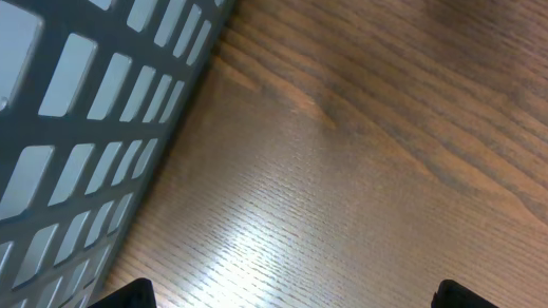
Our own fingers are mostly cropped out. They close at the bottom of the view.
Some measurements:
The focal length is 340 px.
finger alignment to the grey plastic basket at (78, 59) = 6 cm left, then 6 cm up
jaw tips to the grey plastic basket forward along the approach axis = 4 cm
